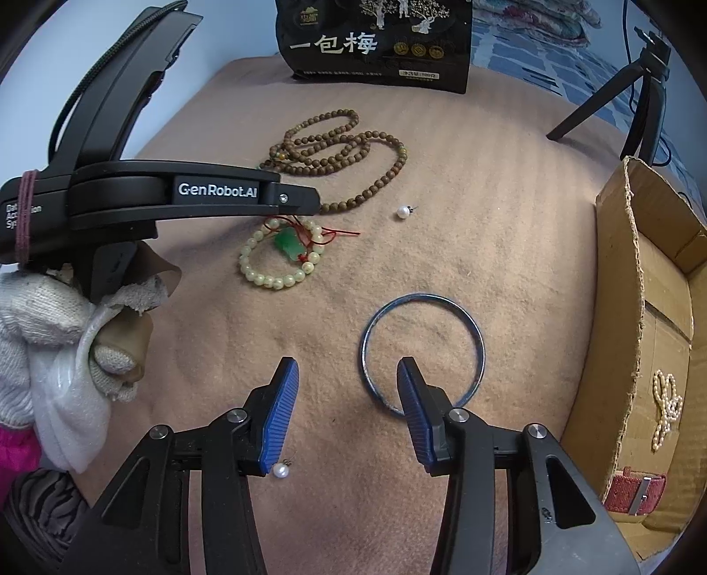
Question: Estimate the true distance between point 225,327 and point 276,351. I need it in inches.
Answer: 1.7 inches

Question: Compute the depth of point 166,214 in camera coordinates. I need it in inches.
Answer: 2.6 inches

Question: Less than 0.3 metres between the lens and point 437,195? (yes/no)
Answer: Yes

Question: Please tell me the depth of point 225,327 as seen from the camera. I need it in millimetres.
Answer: 167 millimetres

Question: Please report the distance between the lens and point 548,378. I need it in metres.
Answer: 0.120 metres

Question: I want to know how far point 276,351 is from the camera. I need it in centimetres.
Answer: 15.5 centimetres

